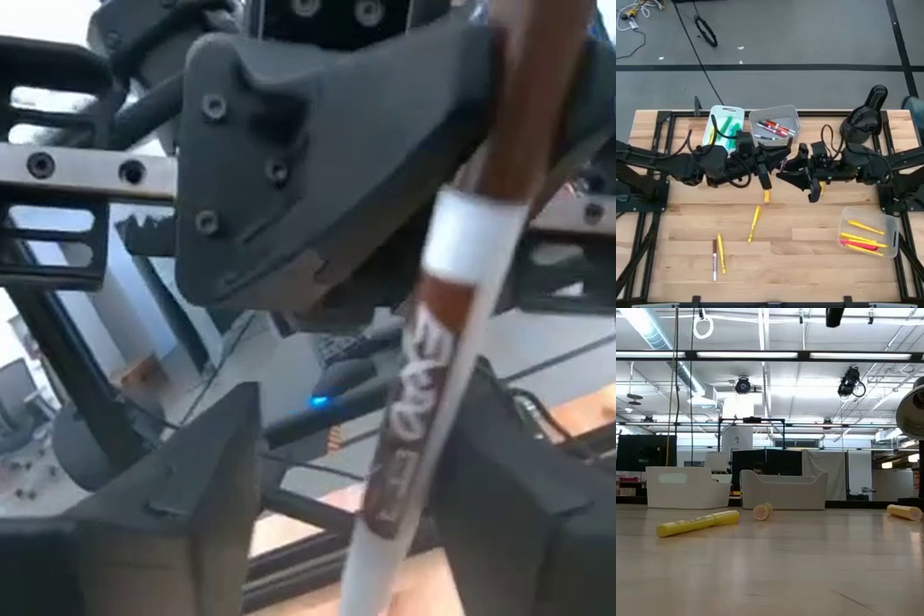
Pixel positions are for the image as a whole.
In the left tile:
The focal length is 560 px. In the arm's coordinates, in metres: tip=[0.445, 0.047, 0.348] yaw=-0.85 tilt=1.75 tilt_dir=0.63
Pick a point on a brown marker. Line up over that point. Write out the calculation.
Brown marker: pixel (458, 309)
Spot straight below the gripper: (344, 404)
Gap right in the picture ≈ 0.022 m
Gap up in the picture ≈ -0.031 m, ignoring height (the point only appears above the landing spot because of the viewpoint)
Picture right, in the arm's axes = (cos(yaw), sin(yaw)) = (cos(-0.85), sin(-0.85)) = (0.660, -0.751)
Picture up, in the arm's axes = (-sin(yaw), cos(yaw)) = (0.751, 0.660)
Move = gap right × picture right + gap up × picture up = 0.022 × (0.660, -0.751) + (-0.031) × (0.751, 0.660) = (-0.009, -0.037) m
Target = tip + move = (0.445, 0.047) + (-0.009, -0.037) = (0.436, 0.010) m
Distance to move = √((-0.009)² + (-0.037)²) = 0.038 m
Lined up before the move (within 0.02 m)? 0.038 ≥ 0.02, so no
